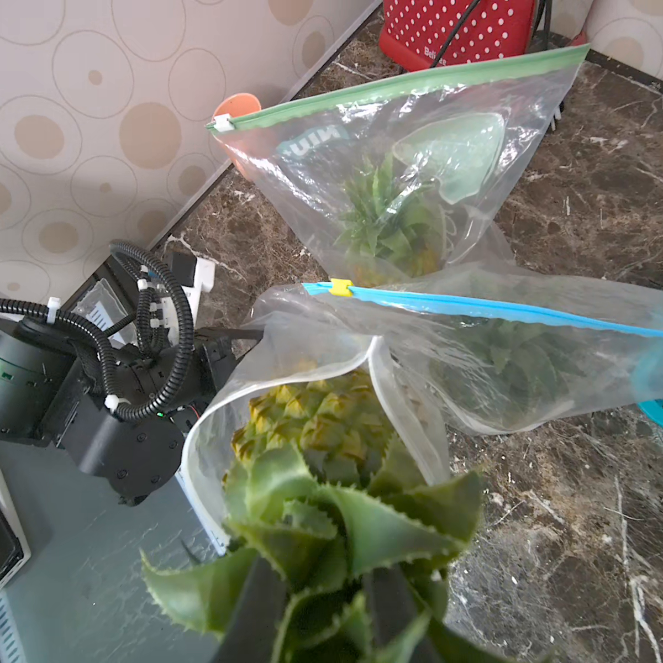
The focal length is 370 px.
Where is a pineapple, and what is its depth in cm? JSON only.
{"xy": [394, 226], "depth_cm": 35.3}
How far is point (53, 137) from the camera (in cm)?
53.5
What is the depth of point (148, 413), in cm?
26.1
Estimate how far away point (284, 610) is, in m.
0.062
